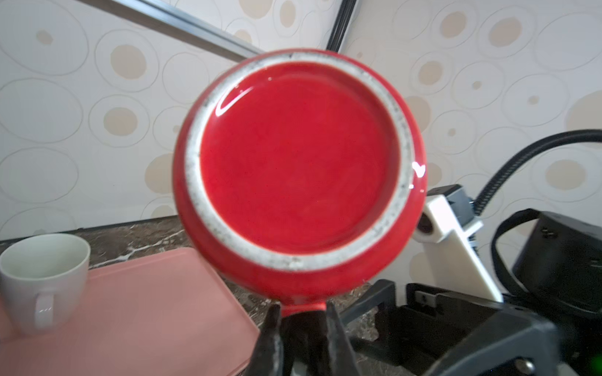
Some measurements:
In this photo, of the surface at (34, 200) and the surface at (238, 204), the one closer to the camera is the surface at (238, 204).
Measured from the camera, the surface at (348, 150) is 0.075 m away.
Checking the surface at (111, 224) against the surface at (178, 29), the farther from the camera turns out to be the surface at (111, 224).
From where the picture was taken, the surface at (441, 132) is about 0.634 m away.
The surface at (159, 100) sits 0.525 m from the camera.
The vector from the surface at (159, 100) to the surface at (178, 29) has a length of 0.142 m.
